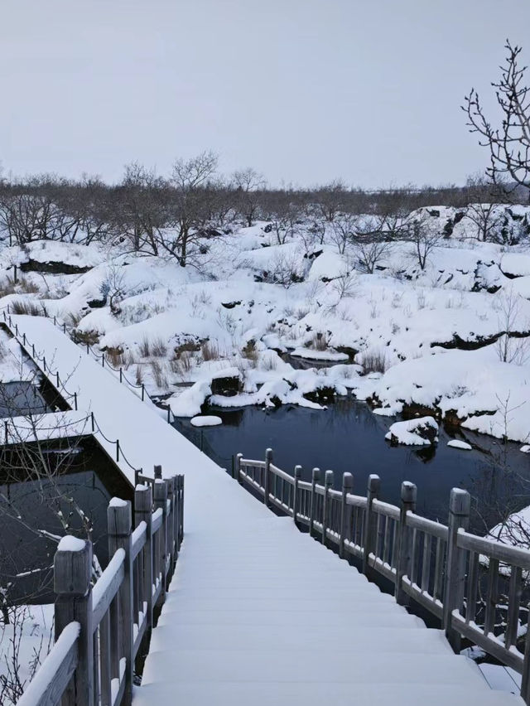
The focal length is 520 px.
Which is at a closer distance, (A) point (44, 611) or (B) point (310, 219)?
(A) point (44, 611)

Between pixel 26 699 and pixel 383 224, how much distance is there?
4456cm

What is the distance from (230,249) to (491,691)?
3889 centimetres

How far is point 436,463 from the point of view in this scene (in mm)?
15258

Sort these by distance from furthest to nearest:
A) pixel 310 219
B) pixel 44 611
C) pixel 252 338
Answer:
pixel 310 219, pixel 252 338, pixel 44 611

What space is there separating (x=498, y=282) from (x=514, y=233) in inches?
497

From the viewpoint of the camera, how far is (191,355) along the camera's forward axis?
26000mm

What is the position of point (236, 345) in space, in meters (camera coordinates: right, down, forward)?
(-1.52, -0.42, 27.84)

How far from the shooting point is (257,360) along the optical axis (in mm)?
24906

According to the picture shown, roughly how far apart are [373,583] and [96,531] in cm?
769

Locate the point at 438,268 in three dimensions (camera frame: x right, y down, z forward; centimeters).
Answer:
(1082, -529, 3259)

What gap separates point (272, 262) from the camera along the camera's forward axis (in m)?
37.1

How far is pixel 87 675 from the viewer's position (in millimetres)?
1847

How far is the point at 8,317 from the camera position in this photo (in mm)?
27641

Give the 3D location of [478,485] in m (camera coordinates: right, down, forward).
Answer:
(5.55, 3.46, 13.59)

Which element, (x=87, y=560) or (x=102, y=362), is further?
(x=102, y=362)

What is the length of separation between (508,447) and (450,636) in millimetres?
13295

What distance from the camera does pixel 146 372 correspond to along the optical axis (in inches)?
930

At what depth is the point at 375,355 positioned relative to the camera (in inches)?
973

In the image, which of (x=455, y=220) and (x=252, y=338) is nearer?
(x=252, y=338)

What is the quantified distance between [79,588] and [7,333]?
2878cm

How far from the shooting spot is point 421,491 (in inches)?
524

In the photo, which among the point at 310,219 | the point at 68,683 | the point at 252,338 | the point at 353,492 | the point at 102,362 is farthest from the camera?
the point at 310,219
